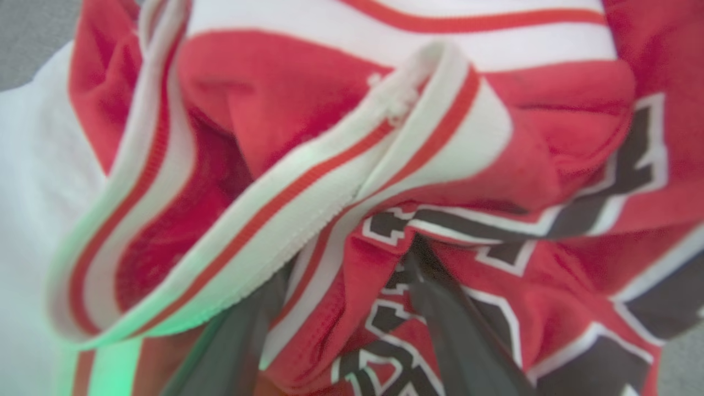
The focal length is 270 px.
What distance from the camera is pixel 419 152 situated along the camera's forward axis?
0.060m

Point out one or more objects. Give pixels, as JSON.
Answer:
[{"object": "garment", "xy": [264, 93]}]

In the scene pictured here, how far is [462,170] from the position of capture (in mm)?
63

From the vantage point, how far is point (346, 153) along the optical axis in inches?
2.43

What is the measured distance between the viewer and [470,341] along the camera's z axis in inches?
2.47

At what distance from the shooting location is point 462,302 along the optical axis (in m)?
0.071
